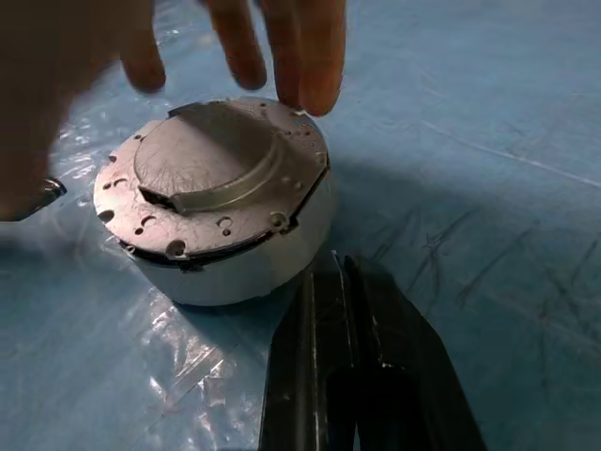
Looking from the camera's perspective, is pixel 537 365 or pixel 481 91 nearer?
pixel 537 365

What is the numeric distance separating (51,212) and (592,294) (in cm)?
28.2

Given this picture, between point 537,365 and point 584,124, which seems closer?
point 537,365

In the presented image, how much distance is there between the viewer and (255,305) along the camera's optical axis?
5.90 inches

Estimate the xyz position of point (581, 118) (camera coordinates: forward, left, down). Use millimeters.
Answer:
(180, -141, -54)

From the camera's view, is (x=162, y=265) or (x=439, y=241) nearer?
(x=162, y=265)

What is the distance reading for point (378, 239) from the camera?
0.508 ft

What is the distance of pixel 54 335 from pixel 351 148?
173mm

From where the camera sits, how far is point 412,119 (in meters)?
0.213

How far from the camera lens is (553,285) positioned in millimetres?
123

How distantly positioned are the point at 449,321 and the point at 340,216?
6.7cm

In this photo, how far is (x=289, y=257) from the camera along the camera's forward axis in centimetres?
12.8

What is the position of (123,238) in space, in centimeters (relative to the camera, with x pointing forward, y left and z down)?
(12.4, 5.8, 0.4)

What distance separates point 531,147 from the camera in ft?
0.572

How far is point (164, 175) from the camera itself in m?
0.130

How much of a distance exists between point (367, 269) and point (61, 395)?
0.135 meters

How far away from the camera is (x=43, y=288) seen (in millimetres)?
188

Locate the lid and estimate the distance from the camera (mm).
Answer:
[211, 179], 124 mm
